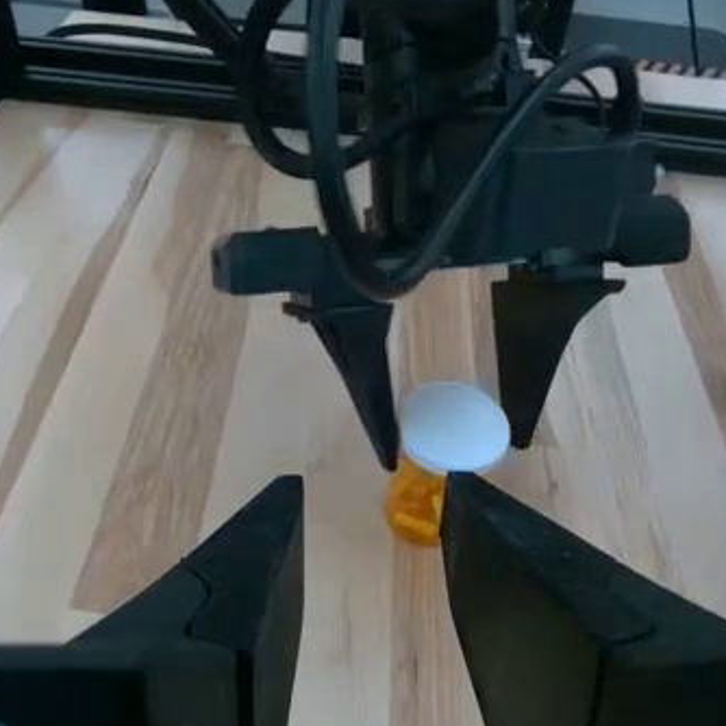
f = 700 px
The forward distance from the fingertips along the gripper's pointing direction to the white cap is 16 centimeters.
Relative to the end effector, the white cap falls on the right.
